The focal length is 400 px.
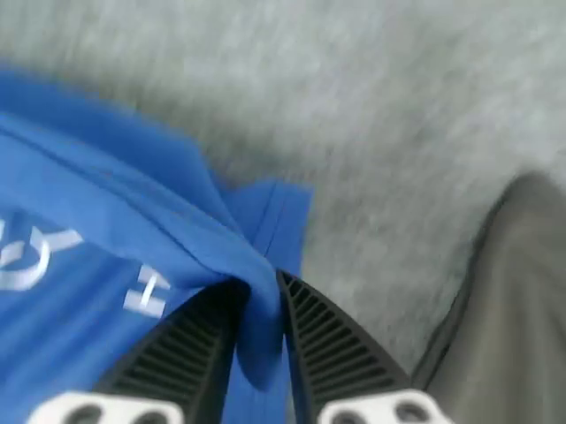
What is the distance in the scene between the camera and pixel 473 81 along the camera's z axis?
226 mm

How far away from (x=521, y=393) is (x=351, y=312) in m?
0.101

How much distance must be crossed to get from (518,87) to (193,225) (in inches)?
8.21

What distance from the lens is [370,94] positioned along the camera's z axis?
21.5 cm

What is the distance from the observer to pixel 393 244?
21.6 centimetres

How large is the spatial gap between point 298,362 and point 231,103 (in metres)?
0.145

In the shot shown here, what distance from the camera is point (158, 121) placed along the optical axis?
0.196 metres

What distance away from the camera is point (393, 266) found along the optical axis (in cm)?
21.6

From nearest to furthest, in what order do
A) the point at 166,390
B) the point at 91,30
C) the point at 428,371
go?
the point at 166,390 < the point at 91,30 < the point at 428,371

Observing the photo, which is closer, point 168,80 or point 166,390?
point 166,390

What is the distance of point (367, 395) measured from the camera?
0.261 feet

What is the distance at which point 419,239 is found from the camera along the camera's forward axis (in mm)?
219

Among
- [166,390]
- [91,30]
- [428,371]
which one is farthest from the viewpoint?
[428,371]

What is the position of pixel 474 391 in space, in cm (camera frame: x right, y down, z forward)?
(9.6, 9.3, 20.8)

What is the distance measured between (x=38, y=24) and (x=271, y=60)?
111mm

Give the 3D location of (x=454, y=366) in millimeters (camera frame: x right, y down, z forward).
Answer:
(85, 80, 208)

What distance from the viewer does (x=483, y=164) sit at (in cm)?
22.6

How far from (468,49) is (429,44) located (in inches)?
0.93

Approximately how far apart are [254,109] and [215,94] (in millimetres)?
21

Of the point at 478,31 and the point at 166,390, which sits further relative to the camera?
the point at 478,31

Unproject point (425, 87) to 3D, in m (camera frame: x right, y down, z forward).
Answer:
(0.075, -0.069, 0.220)

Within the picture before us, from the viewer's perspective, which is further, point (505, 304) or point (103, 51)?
point (505, 304)

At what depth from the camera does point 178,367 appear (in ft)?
0.285
